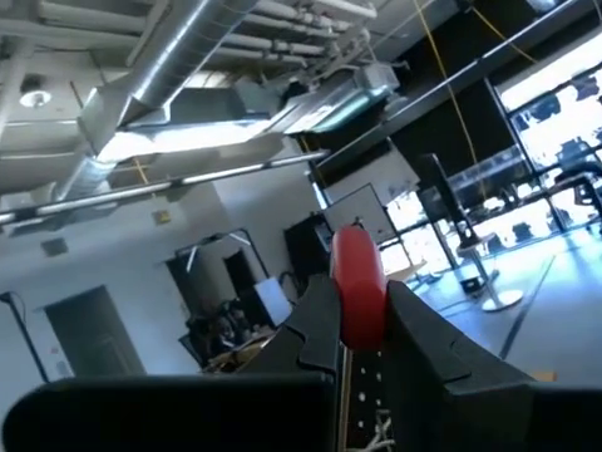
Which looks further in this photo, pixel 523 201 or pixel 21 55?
pixel 523 201

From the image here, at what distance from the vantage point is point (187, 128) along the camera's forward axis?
317.9cm

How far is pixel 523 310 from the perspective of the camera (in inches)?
128.35

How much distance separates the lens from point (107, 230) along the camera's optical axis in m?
4.819

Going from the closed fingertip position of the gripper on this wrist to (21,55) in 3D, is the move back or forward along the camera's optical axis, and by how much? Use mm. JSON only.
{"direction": "forward", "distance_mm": 2236}

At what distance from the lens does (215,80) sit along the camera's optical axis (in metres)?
3.463

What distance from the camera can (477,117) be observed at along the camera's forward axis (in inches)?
164.08

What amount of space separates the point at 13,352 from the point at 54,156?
1851 millimetres

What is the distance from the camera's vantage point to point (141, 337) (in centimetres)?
471.0

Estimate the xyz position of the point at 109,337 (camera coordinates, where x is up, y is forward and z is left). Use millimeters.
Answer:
(-1245, 4641, 2134)

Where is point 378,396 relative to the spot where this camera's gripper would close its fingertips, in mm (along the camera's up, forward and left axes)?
(-102, 179, -39)

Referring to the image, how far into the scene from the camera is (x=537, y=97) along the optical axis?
3.835 meters

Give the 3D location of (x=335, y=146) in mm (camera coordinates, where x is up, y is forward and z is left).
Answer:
(990, 5059, -436)

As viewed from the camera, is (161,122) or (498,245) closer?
(161,122)

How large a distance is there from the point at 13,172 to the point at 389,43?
354.9cm

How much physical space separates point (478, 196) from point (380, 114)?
147.1 centimetres

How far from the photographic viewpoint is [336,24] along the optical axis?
3.101m

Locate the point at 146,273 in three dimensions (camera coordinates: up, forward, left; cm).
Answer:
(-55.5, 487.6, 181.4)

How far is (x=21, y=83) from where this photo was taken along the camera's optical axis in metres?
2.639

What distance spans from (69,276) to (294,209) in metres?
2.642

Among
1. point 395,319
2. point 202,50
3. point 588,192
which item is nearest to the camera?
point 395,319

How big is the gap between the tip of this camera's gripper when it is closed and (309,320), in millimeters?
34

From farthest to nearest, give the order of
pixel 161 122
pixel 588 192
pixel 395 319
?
pixel 588 192
pixel 161 122
pixel 395 319

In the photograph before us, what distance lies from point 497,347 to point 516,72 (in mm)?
2720

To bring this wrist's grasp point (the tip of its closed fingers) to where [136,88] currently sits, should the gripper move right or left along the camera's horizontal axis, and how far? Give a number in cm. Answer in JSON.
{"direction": "left", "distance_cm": 100.0}

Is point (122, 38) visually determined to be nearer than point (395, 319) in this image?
No

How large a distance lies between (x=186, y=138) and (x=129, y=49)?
0.784 metres
